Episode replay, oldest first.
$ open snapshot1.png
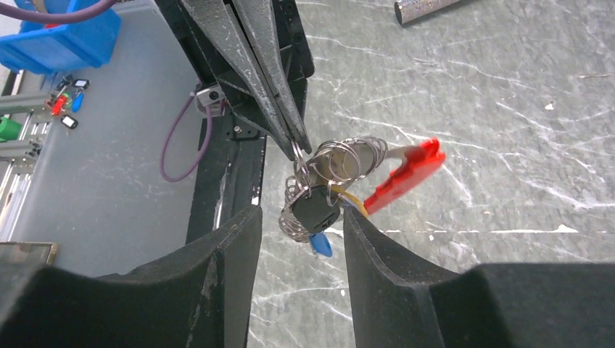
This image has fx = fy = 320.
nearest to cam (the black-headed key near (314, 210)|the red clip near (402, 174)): the black-headed key
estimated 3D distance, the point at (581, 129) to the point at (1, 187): 104.9 centimetres
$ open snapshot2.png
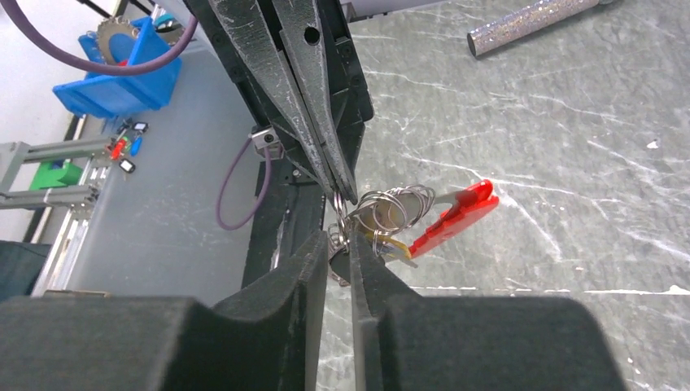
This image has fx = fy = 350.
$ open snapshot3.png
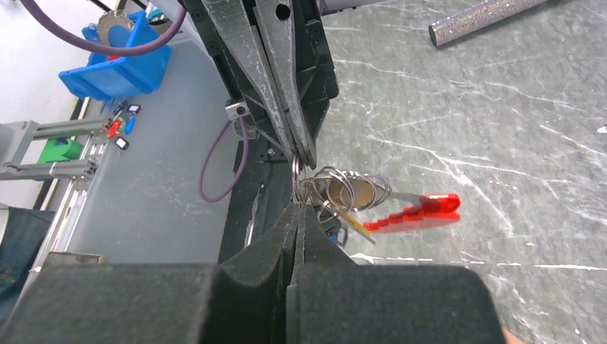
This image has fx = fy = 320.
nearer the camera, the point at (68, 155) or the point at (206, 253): the point at (206, 253)
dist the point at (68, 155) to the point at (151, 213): 35.5 centimetres
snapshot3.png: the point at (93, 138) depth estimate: 80.1 centimetres
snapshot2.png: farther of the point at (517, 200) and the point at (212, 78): the point at (212, 78)
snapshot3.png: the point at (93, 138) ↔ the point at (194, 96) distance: 29.9 centimetres
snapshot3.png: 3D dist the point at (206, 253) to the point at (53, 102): 220.9 centimetres
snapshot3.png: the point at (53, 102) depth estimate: 209.8 centimetres
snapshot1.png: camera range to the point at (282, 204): 49.7 centimetres
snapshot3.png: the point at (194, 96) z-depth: 72.3 centimetres
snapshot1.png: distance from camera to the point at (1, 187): 65.0 centimetres
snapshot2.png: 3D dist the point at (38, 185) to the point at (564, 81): 106.5 centimetres
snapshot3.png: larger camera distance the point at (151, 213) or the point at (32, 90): the point at (32, 90)
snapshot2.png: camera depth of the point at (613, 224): 41.6 centimetres
